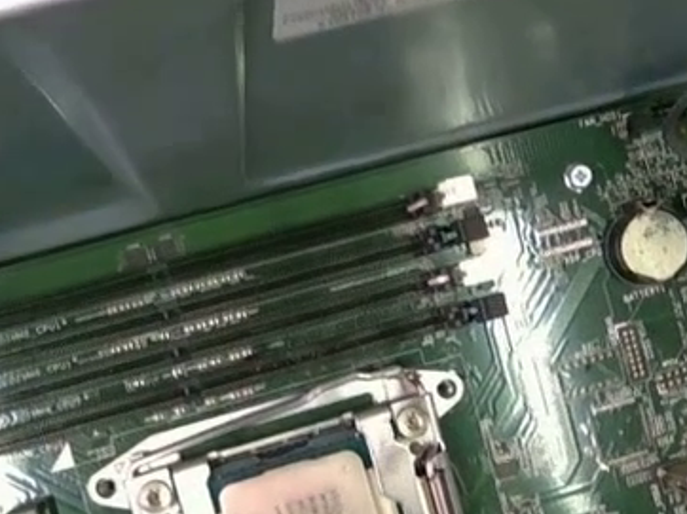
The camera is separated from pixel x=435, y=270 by 20.1 cm.
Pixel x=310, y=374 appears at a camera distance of 19.9 cm.
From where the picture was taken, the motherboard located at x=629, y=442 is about 21.0 cm away.
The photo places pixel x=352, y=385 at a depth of 19.8 cm.
